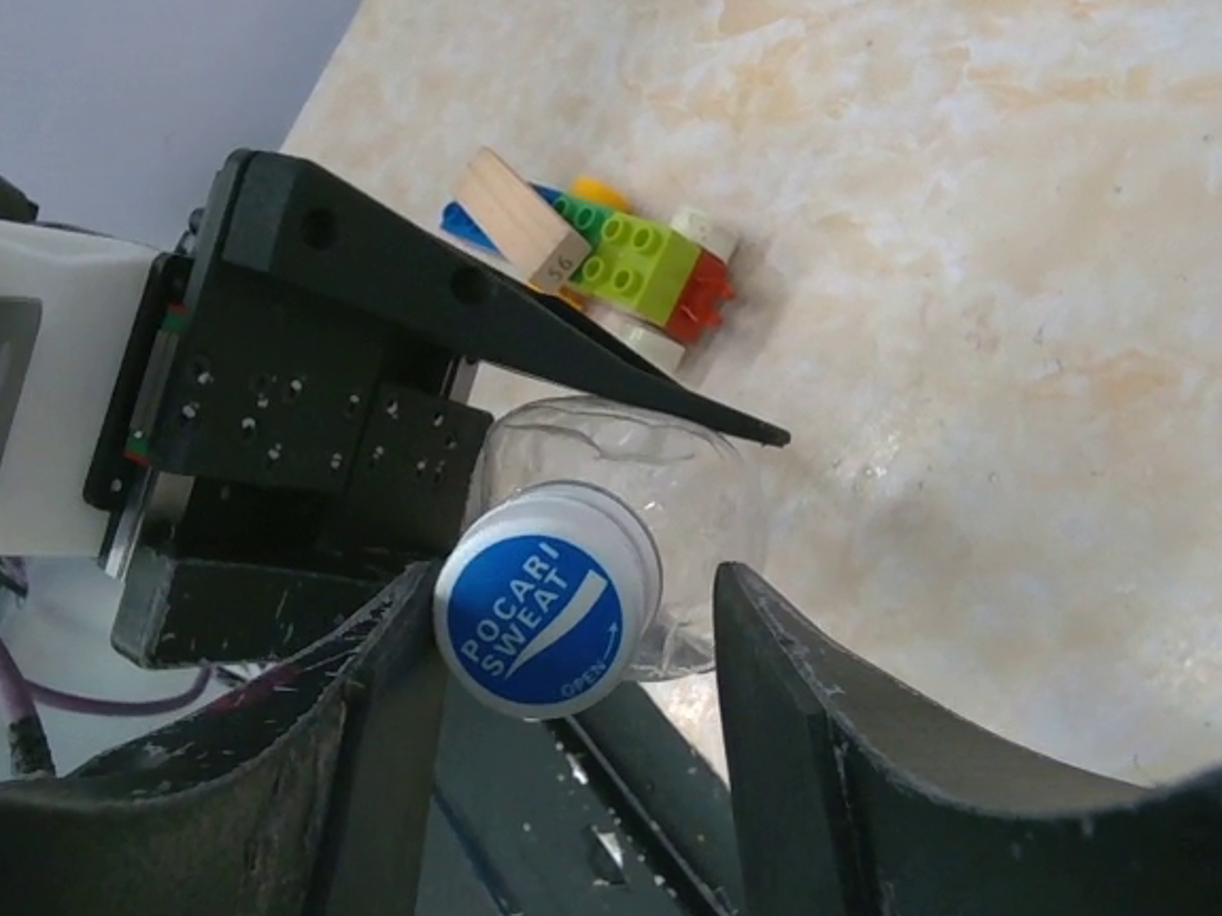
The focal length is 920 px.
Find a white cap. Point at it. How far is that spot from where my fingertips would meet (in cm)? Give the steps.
Where the fingertips would meet: at (581, 575), depth ≈ 14.9 cm
White cap: at (551, 570), depth ≈ 12.6 cm
Ahead = object depth − fingertip depth = 12.6 − 14.9 = -2.3 cm
Right of the fingertips ≈ -0.4 cm
Down from the fingertips ≈ -0.4 cm
Distance = √(ahead² + right² + down²) = √((-2.3)² + (-0.4)² + (-0.4)²) = 2.4 cm
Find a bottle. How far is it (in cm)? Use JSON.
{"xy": [628, 568], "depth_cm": 12.8}
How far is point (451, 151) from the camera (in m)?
0.50
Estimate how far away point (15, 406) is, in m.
0.15
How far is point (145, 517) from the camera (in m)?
0.17
